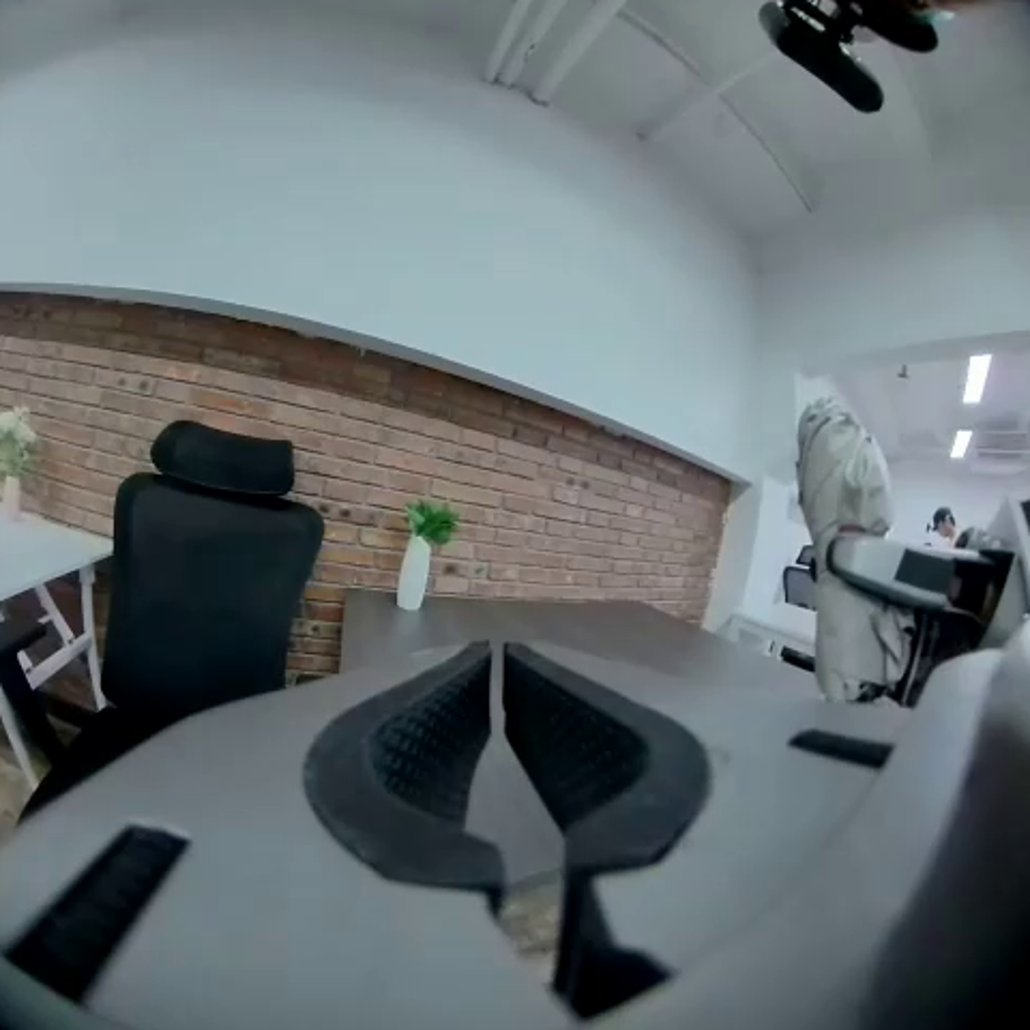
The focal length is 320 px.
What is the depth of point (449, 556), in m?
0.997
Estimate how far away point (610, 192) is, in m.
1.071
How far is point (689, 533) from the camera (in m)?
1.463
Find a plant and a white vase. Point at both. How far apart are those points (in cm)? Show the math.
Plant: at (434, 520), depth: about 83.5 cm
White vase: at (415, 571), depth: about 82.8 cm
Difference in the image plane: about 14.7 cm
Depth difference = 83.5 - 82.8 = 0.7 cm
Distance = sqrt(difference in the image plane^2 + depth difference^2) = sqrt(14.7^2 + 0.7^2) = 14.7 cm
